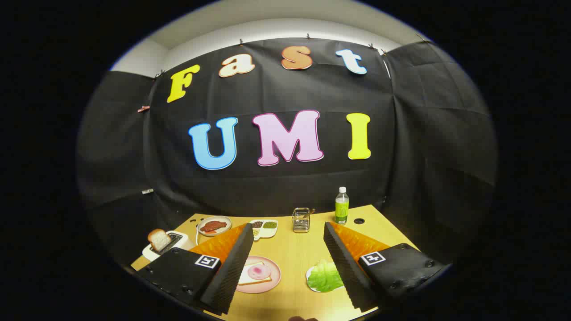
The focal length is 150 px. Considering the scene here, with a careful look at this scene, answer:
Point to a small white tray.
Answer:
(308,279)

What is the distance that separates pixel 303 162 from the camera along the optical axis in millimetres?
801

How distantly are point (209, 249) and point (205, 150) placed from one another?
842 mm

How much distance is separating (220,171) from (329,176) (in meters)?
0.643

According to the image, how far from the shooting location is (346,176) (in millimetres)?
827

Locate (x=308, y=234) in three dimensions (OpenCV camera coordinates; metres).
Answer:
(0.085, 0.360, 0.603)

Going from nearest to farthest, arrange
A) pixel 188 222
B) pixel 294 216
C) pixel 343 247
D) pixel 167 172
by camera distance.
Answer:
pixel 343 247 < pixel 294 216 < pixel 188 222 < pixel 167 172

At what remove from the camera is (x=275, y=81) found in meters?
0.704

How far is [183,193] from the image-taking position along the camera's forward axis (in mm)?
829

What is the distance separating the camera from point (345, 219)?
24.25 inches

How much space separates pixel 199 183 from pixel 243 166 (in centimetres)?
34.6

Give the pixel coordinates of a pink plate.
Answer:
(273, 283)

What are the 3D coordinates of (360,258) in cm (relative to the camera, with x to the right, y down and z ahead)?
(4.5, 6.7, 6.7)

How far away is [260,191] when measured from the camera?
828 millimetres

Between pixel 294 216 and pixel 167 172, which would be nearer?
pixel 294 216

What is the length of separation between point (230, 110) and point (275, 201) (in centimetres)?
66.2

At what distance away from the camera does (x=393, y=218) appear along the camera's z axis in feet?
2.679

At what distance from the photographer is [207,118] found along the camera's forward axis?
73.8cm

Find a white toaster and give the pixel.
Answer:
(171, 246)

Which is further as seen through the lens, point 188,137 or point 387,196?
point 387,196
